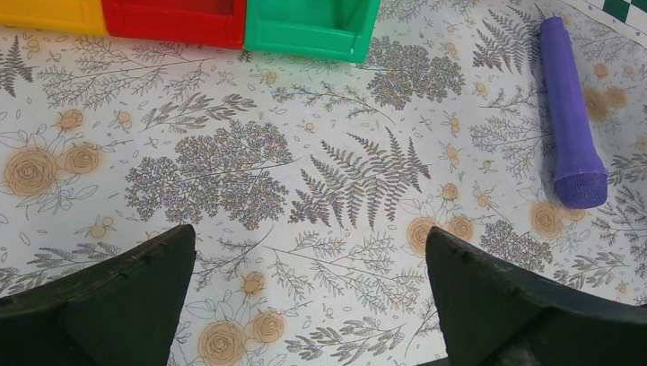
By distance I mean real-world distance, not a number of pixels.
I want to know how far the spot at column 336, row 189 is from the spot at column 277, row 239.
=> ~75 millimeters
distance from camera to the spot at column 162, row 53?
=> ~374 millimeters
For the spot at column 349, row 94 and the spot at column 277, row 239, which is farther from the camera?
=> The spot at column 349, row 94
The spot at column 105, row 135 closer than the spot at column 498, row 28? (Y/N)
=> Y
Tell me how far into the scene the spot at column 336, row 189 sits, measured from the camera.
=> ~378 millimeters
